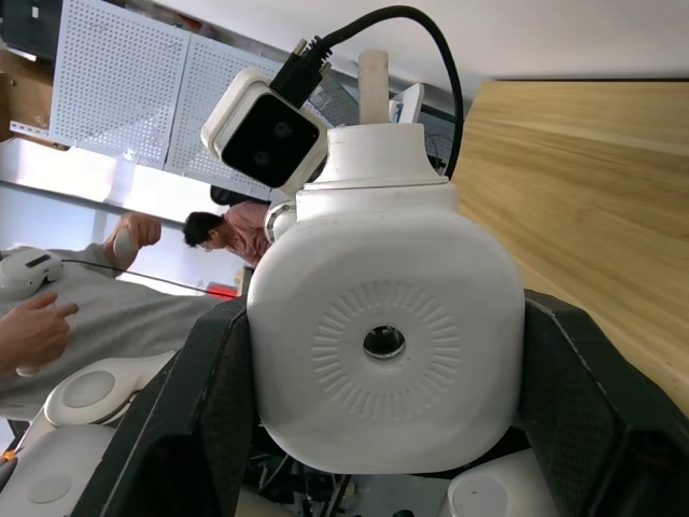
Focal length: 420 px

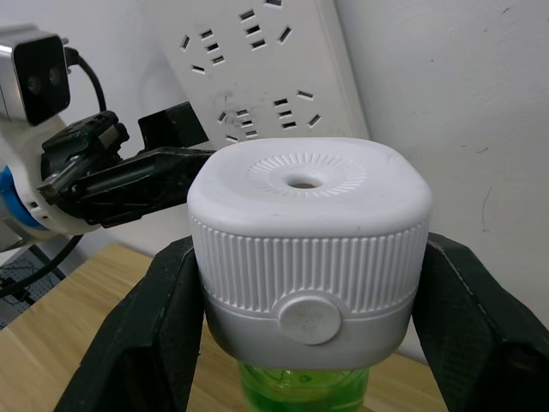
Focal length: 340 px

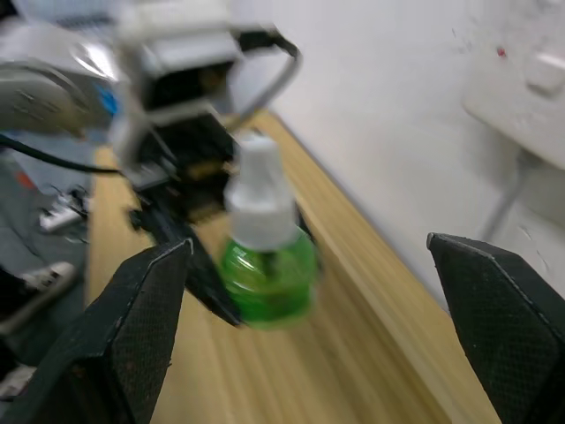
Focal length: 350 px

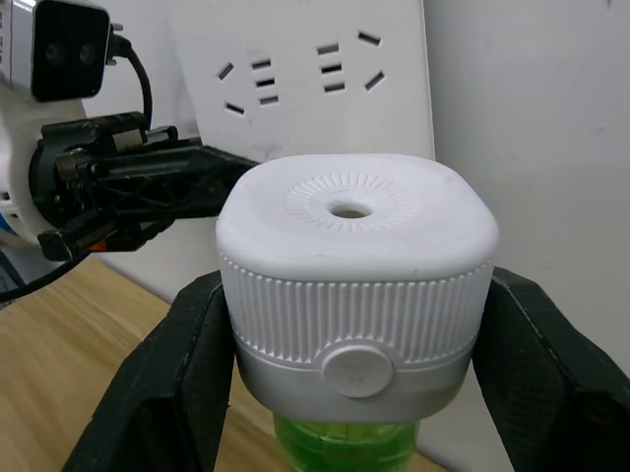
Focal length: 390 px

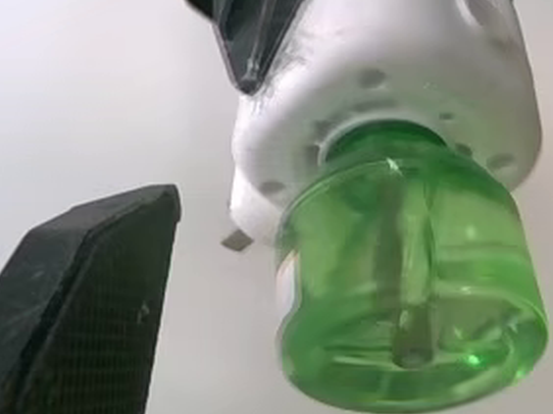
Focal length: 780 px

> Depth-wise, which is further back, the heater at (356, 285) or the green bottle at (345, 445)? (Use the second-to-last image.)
The green bottle is further away.
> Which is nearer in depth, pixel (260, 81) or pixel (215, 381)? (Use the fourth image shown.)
Pixel (215, 381) is nearer.
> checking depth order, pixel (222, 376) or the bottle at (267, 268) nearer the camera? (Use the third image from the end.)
Should be the bottle at (267, 268).
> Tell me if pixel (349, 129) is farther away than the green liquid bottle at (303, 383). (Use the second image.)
Yes.
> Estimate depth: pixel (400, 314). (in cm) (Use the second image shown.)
Maybe 7.5 cm.
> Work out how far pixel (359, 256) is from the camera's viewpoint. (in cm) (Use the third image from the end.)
It's about 33.9 cm away.
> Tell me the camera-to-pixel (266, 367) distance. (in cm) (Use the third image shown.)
The depth is 26.4 cm.
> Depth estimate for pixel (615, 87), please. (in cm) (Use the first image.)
Somewhere near 39.7 cm.
